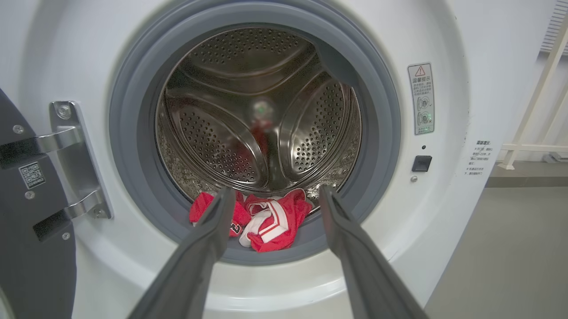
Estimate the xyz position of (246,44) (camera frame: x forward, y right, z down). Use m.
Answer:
(0.508, -0.090, -0.301)

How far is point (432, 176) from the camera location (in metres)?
0.28

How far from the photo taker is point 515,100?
232 millimetres

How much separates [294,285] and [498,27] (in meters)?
0.41

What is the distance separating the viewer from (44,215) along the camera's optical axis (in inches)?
7.27

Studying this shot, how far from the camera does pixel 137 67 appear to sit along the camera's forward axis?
7.77 inches

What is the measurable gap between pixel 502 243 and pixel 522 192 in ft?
2.11

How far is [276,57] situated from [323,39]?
1.154ft

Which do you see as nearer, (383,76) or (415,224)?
(383,76)

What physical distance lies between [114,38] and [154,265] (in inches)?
10.88

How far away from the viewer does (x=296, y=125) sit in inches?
23.17

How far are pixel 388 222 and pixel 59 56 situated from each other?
417mm

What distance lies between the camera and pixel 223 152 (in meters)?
0.62

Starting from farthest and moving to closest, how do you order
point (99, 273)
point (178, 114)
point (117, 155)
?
point (178, 114) > point (99, 273) > point (117, 155)

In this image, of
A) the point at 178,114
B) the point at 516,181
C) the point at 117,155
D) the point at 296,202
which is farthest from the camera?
the point at 516,181

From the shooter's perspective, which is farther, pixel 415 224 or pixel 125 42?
pixel 415 224

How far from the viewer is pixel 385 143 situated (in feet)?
0.84

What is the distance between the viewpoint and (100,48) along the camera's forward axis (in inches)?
7.45

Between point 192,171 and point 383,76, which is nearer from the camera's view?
point 383,76

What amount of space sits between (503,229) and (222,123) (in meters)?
1.22

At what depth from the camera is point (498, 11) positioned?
0.635ft

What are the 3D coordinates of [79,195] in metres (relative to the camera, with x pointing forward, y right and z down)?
(0.231, -0.229, 0.027)

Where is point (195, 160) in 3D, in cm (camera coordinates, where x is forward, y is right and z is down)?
(62.5, -25.9, -3.1)
